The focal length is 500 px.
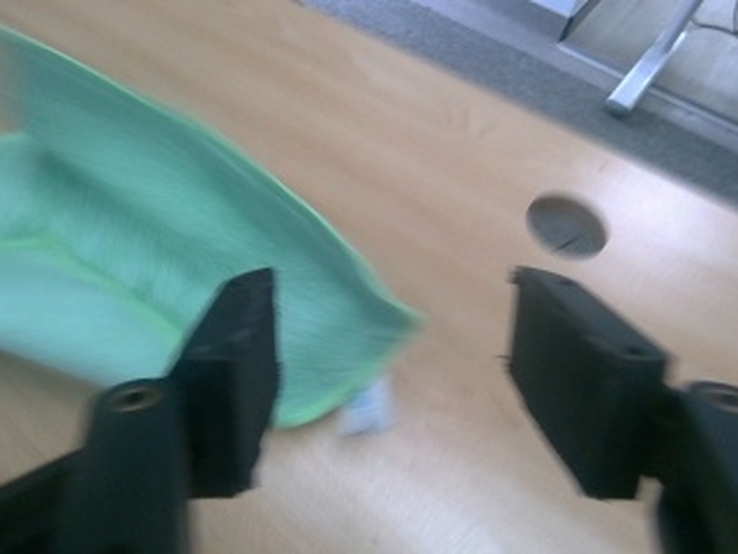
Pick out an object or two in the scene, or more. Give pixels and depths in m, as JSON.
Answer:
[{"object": "small white tag", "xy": [367, 409], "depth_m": 0.231}, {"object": "cloth", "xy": [98, 264], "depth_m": 0.250}]

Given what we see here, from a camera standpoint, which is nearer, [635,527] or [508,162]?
[635,527]

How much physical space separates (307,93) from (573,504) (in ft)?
0.950

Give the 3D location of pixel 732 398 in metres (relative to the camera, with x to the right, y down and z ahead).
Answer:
(0.048, 0.016, 0.068)

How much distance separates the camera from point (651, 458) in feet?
0.239

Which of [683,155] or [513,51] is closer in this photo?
[683,155]

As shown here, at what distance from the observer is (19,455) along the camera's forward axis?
202 millimetres

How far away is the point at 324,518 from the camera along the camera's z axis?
0.669ft

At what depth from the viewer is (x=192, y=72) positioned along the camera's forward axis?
1.129ft

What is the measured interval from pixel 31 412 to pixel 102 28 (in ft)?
0.946

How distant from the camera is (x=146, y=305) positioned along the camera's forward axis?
0.796 feet

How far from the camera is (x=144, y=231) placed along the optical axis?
0.250m

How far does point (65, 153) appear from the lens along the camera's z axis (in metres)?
0.248

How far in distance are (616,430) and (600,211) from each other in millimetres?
273

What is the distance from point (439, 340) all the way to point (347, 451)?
0.236ft

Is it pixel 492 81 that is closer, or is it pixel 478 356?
pixel 478 356

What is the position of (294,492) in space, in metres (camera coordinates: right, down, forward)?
(-0.031, 0.090, 0.208)

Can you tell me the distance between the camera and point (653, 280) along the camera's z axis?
0.289m
